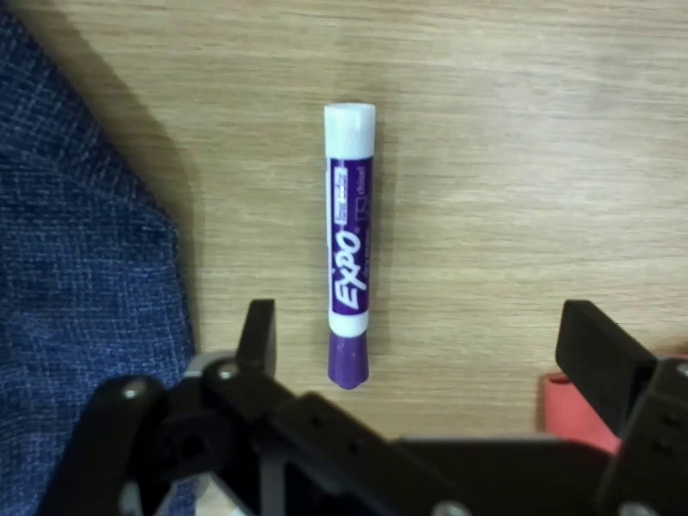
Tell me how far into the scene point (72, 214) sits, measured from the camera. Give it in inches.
7.8in.
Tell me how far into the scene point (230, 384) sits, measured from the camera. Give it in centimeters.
10.9cm.
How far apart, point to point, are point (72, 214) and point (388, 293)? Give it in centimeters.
13.2cm.
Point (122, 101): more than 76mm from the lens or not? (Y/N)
Y.
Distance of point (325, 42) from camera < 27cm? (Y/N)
Y.
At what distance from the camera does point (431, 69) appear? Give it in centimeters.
19.7cm.
